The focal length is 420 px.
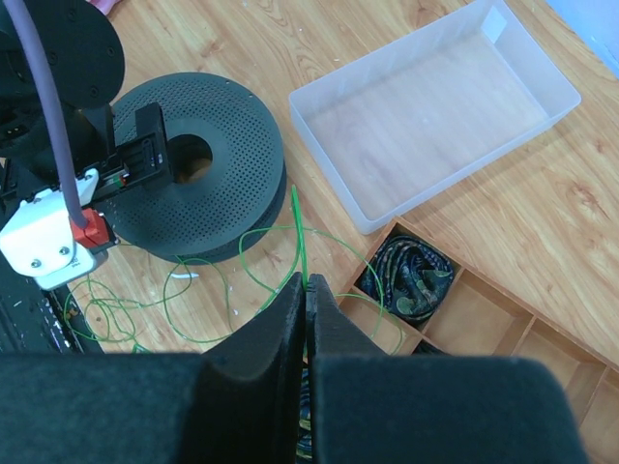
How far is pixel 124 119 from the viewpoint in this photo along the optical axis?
1.437ft

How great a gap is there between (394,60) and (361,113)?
0.076m

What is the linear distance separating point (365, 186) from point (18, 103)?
0.337 meters

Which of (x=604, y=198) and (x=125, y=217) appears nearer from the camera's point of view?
(x=125, y=217)

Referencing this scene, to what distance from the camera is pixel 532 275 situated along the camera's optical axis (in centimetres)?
46.3

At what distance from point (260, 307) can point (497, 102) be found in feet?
1.258

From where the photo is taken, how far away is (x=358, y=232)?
0.476m

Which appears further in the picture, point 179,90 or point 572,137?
point 572,137

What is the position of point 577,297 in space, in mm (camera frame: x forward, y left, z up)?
(457, -304, -74)

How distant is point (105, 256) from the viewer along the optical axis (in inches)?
11.53

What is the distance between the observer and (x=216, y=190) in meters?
0.420

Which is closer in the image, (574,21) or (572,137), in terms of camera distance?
(572,137)

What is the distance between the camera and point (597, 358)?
39.7 cm

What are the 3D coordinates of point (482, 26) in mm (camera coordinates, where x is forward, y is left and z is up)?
(530, -226, 269)

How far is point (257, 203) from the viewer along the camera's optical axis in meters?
0.417

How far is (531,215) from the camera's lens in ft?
1.573

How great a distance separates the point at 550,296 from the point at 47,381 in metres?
0.519

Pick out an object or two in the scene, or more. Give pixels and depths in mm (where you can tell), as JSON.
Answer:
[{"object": "wooden tray", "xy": [481, 313], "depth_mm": 450}, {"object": "clear bin", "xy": [432, 107]}, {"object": "cables", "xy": [300, 233]}]
